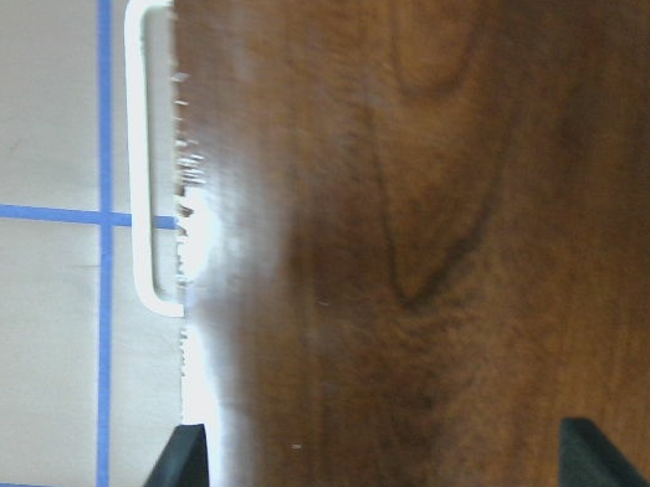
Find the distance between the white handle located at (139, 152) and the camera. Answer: 453 millimetres.
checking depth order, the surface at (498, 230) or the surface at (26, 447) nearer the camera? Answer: The surface at (498, 230).
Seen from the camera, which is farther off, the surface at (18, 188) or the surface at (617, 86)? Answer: The surface at (18, 188).
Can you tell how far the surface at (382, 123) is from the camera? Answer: 207 millimetres.
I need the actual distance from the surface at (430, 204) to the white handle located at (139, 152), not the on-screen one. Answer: 310 millimetres.
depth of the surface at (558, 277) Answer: 214 millimetres.
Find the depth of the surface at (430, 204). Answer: 211 millimetres.
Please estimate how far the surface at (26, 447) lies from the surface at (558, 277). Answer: 465 millimetres.
